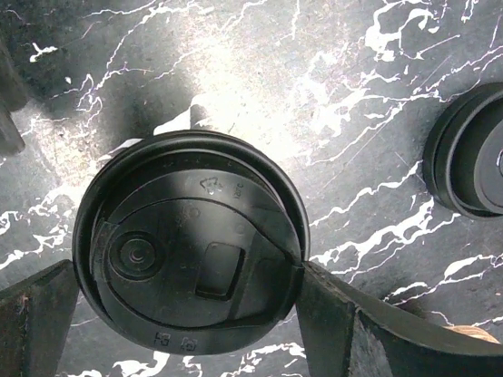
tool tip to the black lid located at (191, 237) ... 2.3 centimetres.
